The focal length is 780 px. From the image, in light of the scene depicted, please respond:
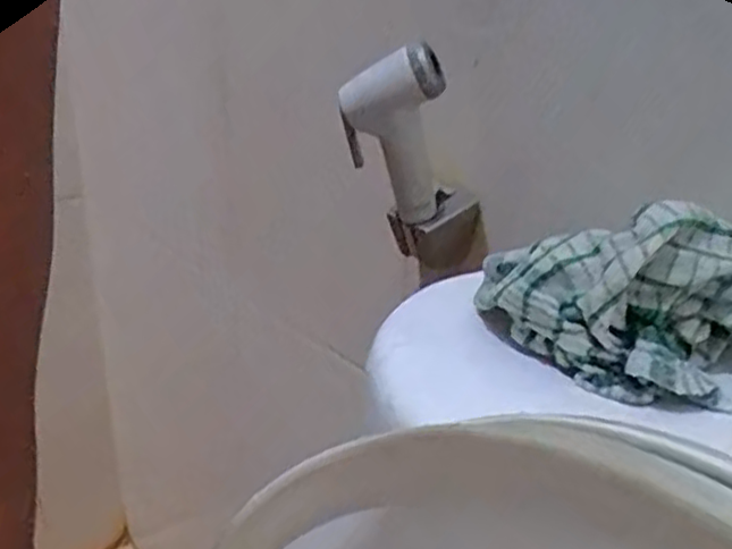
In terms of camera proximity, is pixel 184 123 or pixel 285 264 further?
pixel 184 123

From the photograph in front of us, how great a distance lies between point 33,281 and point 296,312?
0.45 meters

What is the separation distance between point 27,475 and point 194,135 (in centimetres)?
53.5

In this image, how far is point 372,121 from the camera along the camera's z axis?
0.43 meters

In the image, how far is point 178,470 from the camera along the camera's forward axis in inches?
46.41

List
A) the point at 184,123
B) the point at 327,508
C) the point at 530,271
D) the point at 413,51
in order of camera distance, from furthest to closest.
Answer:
the point at 184,123 > the point at 413,51 > the point at 530,271 > the point at 327,508

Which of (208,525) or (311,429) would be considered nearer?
(311,429)

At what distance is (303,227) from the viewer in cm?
67.3

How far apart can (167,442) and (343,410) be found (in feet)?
1.95

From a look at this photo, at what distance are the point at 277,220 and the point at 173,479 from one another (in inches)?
24.94

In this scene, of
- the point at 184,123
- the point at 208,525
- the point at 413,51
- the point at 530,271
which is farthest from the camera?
the point at 208,525

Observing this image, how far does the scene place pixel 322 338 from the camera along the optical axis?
0.67m

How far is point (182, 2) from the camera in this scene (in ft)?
2.41

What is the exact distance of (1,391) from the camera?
28.0 cm

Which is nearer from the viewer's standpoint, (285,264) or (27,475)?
(27,475)

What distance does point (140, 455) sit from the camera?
1219mm

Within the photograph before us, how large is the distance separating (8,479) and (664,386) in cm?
23.5

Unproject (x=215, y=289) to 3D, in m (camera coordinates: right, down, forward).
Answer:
(-0.158, 0.016, 0.817)

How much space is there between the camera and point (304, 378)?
2.332 ft

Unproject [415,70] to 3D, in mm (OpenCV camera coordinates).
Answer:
(27, -110, 420)

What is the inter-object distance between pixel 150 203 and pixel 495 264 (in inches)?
24.36

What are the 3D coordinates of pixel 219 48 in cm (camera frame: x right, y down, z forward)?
(-13.3, -20.6, 70.9)

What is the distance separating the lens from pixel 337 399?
0.69 meters
